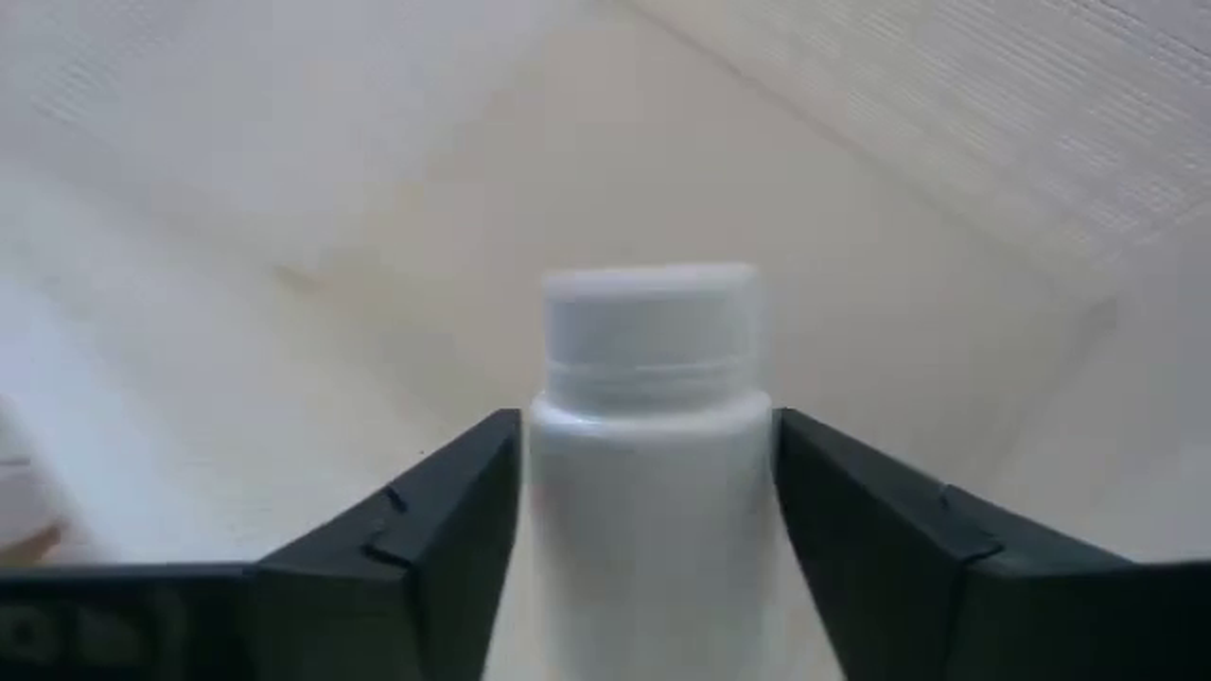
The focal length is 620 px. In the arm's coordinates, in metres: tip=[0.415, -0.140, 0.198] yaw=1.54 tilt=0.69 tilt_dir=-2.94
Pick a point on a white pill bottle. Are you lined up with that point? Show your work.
White pill bottle: at (651, 494)
Where the gripper would land if lowered vertically: (663, 446)
Offset right in the image ≈ -0.001 m
Offset up in the image ≈ -0.009 m
Image right, in the arm's axes = (cos(yaw), sin(yaw)) = (cos(1.54), sin(1.54)) = (0.031, 1.000)
Image up, in the arm's axes = (-sin(yaw), cos(yaw)) = (-1.000, 0.031)
Move = offset right × image right + offset up × image up = -0.001 × (0.031, 1.000) + (-0.009) × (-1.000, 0.031) = (0.009, -0.001) m
Goal = tip + move = (0.415, -0.140) + (0.009, -0.001) = (0.424, -0.141) m
Distance to move = √(0.009² + (-0.001)²) = 0.009 m
Lined up (within 0.02 m)? 0.009 < 0.02, so yes
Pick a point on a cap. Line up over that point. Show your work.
Cap: at (649, 311)
Where the gripper would land if lowered vertically: (663, 446)
Offset right in the image ≈ 0.000 m
Offset up in the image ≈ 0.019 m
Image right, in the arm's axes = (cos(yaw), sin(yaw)) = (cos(1.54), sin(1.54)) = (0.031, 1.000)
Image up, in the arm's axes = (-sin(yaw), cos(yaw)) = (-1.000, 0.031)
Move = offset right × image right + offset up × image up = 0.000 × (0.031, 1.000) + 0.019 × (-1.000, 0.031) = (-0.019, 0.001) m
Goal = tip + move = (0.415, -0.140) + (-0.019, 0.001) = (0.396, -0.139) m
Distance to move = √((-0.019)² + 0.001²) = 0.019 m
Lined up to begin with (within 0.02 m)? 0.019 < 0.02, so yes
